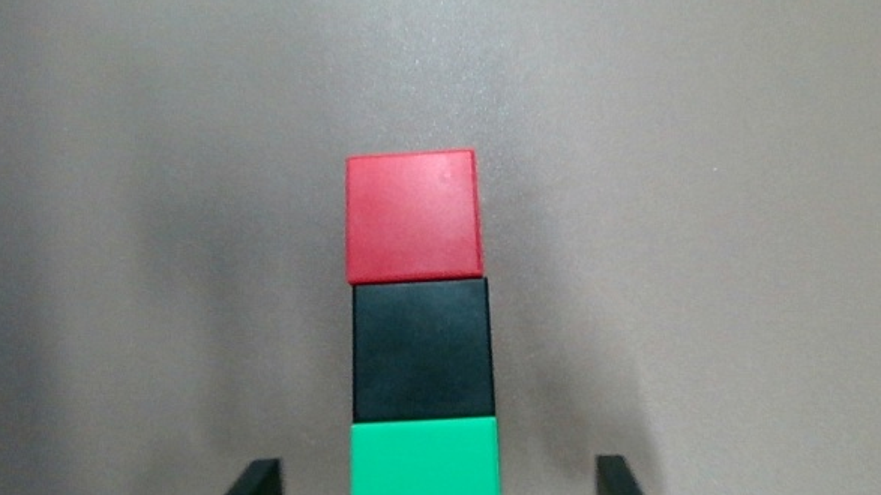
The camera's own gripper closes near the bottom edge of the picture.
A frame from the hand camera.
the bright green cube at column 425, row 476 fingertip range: 39 millimetres
